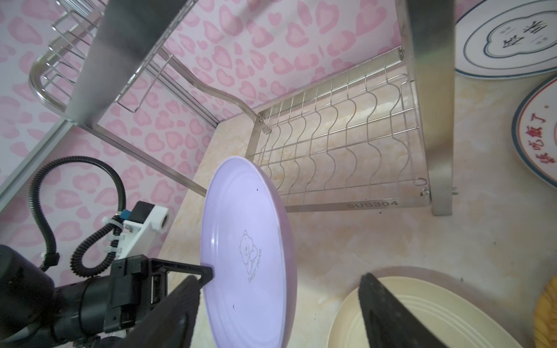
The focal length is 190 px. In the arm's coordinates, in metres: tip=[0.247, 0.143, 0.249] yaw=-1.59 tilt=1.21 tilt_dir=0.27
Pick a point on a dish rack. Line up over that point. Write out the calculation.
Dish rack: at (351, 144)
Where the gripper would land: (387, 312)
Error right in the picture: about 0.020 m (measured in the arm's xy plane; from this camera angle, the point appears left of the landing spot)
Error up in the picture: about 0.260 m
Picture right, in the arm's axes = (cos(yaw), sin(yaw)) = (cos(-1.59), sin(-1.59)) = (-0.019, -1.000)
Picture up, in the arm's axes = (-sin(yaw), cos(yaw)) = (1.000, -0.019)
Move = error right * picture right + error up * picture up = 0.020 * (-0.019, -1.000) + 0.260 * (1.000, -0.019) = (0.260, -0.025) m
Target = tip + move = (0.247, 0.143) + (0.260, -0.025) = (0.507, 0.118) m
Length of the move = sqrt(0.260^2 + (-0.025)^2) = 0.261 m
Lined up before the move (within 0.02 m)? 0.261 >= 0.02, so no
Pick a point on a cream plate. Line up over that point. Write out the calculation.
Cream plate: at (461, 325)
Where the gripper would land: (387, 312)
Error right in the picture: about 0.069 m
Error up in the picture: about -0.014 m
Picture right, in the arm's axes = (cos(yaw), sin(yaw)) = (cos(-1.59), sin(-1.59)) = (-0.019, -1.000)
Picture up, in the arm's axes = (-sin(yaw), cos(yaw)) = (1.000, -0.019)
Move = error right * picture right + error up * picture up = 0.069 * (-0.019, -1.000) + (-0.014) * (1.000, -0.019) = (-0.015, -0.069) m
Target = tip + move = (0.247, 0.143) + (-0.015, -0.069) = (0.232, 0.074) m
Length of the move = sqrt((-0.015)^2 + (-0.069)^2) = 0.071 m
Lined up before the move (within 0.02 m)? 0.071 >= 0.02, so no
